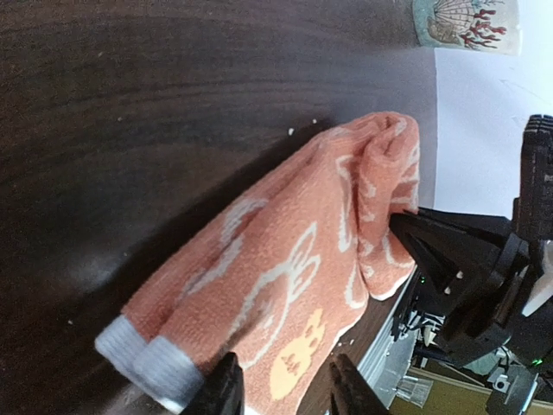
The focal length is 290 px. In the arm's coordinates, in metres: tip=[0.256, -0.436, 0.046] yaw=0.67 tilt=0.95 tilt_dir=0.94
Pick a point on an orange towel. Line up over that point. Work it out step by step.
Orange towel: at (277, 277)
Where the gripper would land: (250, 348)
Gap right in the picture: about 0.015 m
Gap up in the picture: about 0.025 m
Picture right, in the arm's axes = (cos(yaw), sin(yaw)) = (cos(0.67), sin(0.67)) = (0.784, 0.621)
Picture up, in the arm's axes = (-sin(yaw), cos(yaw)) = (-0.621, 0.784)
Move = gap right * picture right + gap up * picture up = 0.015 * (0.784, 0.621) + 0.025 * (-0.621, 0.784) = (-0.004, 0.029) m
Target = tip + move = (0.256, -0.436) + (-0.004, 0.029) = (0.252, -0.407) m
Length of the move = sqrt((-0.004)^2 + 0.029^2) = 0.029 m
Already lined up (within 0.02 m)? 0.029 >= 0.02, so no
